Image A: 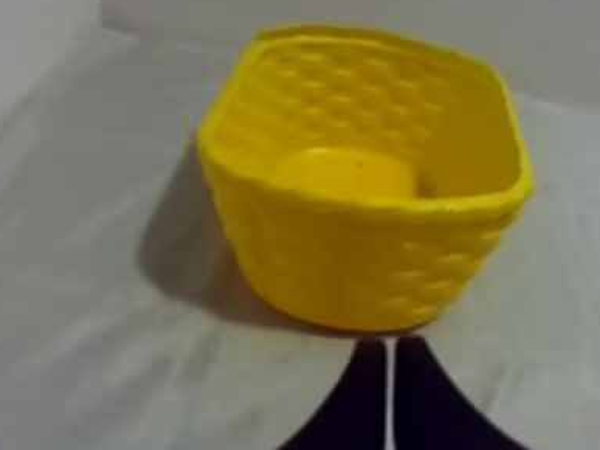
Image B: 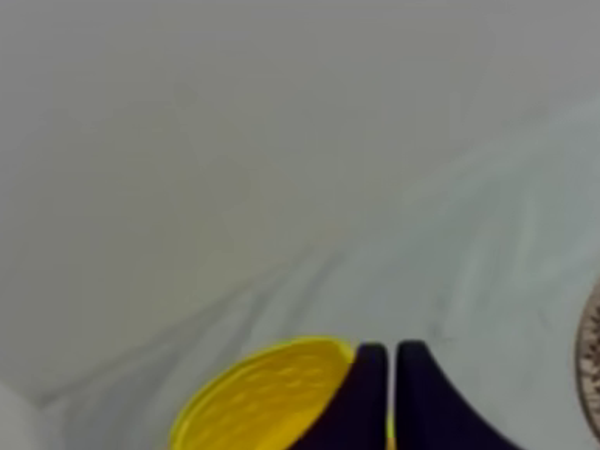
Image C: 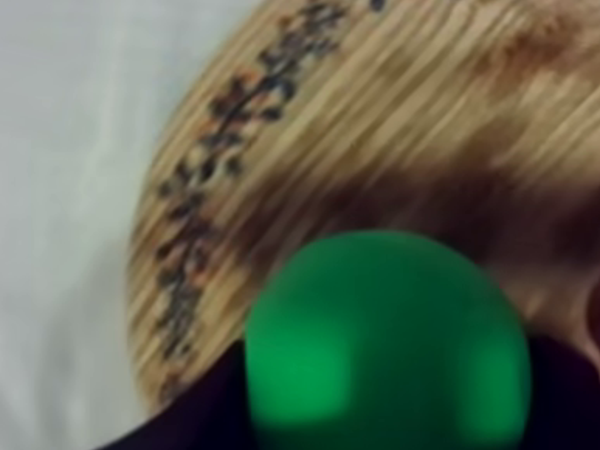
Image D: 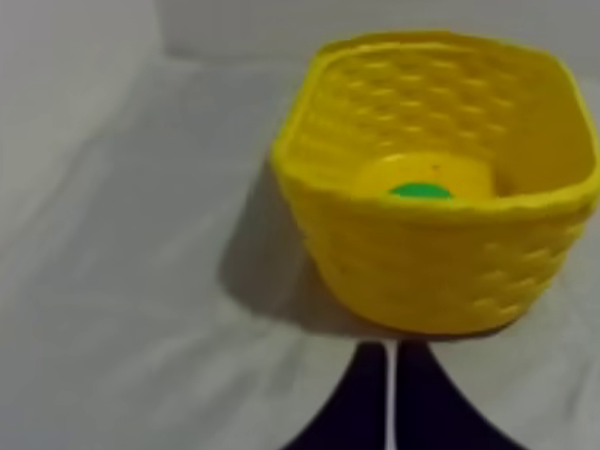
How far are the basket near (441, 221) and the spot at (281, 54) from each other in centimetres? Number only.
48.1
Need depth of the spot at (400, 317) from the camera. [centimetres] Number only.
35.0
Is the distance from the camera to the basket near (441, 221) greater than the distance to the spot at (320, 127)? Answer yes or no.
No.
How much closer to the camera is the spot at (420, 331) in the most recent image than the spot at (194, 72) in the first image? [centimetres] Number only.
29.0
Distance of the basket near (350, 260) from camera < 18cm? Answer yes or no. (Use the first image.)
No.
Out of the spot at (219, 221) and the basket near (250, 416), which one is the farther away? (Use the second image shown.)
spot at (219, 221)
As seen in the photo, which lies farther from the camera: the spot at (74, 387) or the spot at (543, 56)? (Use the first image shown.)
spot at (543, 56)
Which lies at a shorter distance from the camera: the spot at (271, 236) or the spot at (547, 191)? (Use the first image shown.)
spot at (271, 236)
